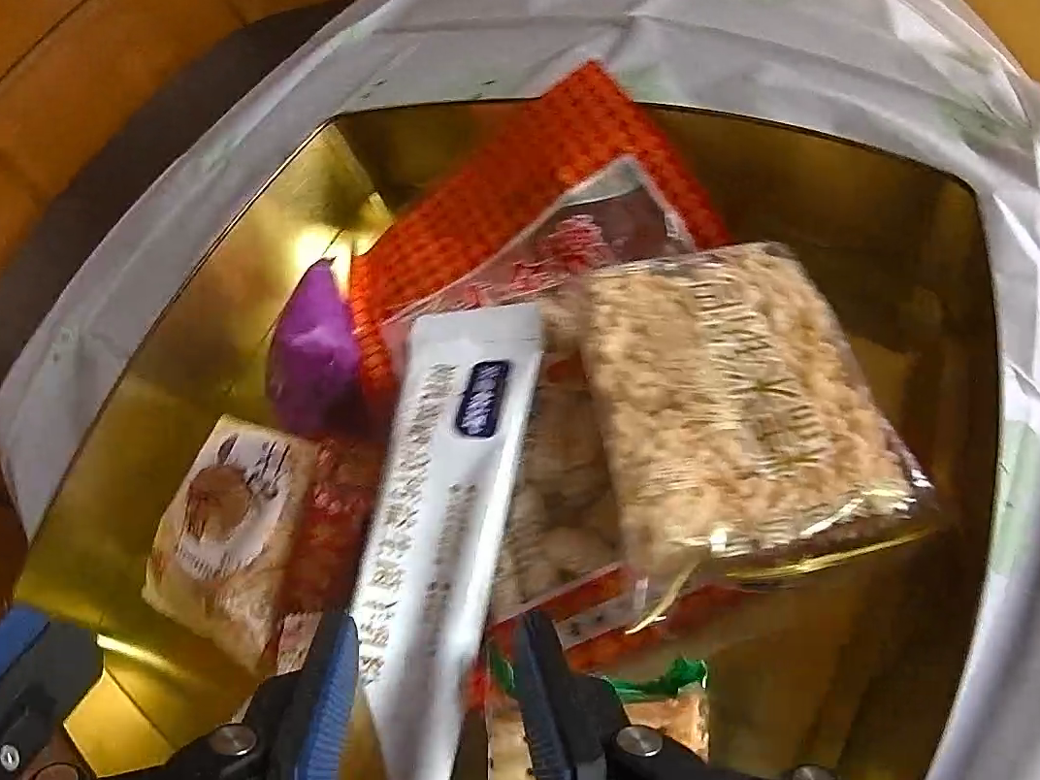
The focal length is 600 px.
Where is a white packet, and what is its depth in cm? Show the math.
Location: (428, 563)
Opposite edges: (361, 567), (489, 595)
Span in the image = sqrt((489 - 361)^2 + (595 - 567)^2) = 131 px
True span: about 3.5 cm
Depth = focal length * true span / span in the image = 600 * 3.5 / 131 = 16.0 cm
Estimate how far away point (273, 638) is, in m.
0.19
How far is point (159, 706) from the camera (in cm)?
21.2
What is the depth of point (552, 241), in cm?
19.9
